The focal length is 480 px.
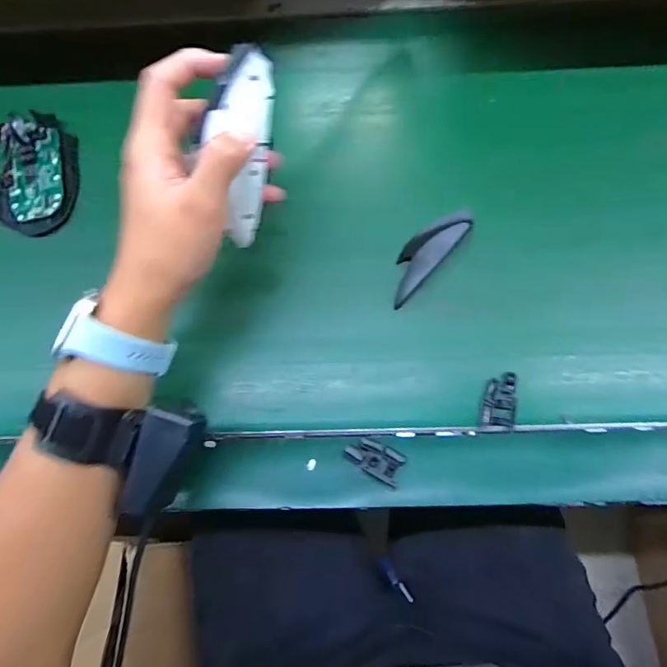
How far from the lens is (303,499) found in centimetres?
34.1

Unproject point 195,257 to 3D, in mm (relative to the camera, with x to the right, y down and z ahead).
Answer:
(-79, -44, 274)

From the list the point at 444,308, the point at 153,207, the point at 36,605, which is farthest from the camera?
the point at 444,308

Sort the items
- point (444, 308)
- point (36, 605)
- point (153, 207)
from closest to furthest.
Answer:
point (153, 207) → point (36, 605) → point (444, 308)

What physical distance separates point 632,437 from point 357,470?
203 millimetres

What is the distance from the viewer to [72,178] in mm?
415

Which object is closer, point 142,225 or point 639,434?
point 142,225

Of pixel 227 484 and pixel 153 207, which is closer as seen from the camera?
pixel 153 207

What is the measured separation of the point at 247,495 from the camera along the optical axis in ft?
1.121

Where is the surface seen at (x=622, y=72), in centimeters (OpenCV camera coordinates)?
(30.0, -27.1, 49.3)

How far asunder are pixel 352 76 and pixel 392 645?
645 mm

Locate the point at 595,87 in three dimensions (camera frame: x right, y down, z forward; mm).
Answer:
(280, -262, 507)

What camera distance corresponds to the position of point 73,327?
10.64 inches

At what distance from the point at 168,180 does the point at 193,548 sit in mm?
383

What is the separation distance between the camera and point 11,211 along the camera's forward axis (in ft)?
1.321

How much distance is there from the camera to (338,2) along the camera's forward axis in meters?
0.482

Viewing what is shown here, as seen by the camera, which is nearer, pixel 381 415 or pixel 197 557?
pixel 381 415

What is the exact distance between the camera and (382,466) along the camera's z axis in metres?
0.339

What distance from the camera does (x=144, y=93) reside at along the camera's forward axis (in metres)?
0.269

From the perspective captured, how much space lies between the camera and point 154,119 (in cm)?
27.1

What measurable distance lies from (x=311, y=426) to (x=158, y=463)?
0.119 meters

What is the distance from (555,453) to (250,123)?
303mm

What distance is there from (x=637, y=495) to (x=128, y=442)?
34.3cm
